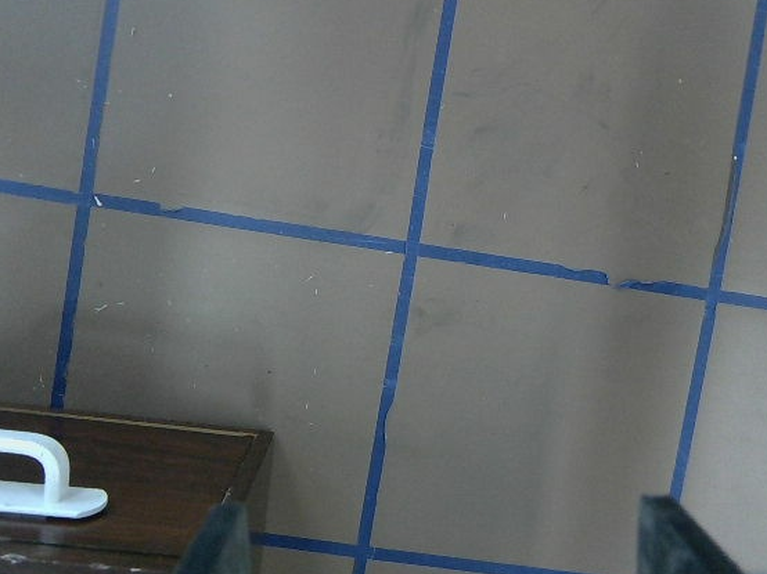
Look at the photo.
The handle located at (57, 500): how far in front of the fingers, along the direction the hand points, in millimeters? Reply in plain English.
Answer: The approach-axis offset between the TCP and the handle located at (57, 500) is 187 mm.
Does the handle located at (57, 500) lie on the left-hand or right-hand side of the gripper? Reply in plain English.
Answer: Relative to my fingers, the handle located at (57, 500) is on my left.
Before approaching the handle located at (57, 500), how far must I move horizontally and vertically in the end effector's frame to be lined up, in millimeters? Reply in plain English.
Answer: The sideways and vertical offset from the gripper's axis to the handle located at (57, 500) is 199 mm to the left and 85 mm down.
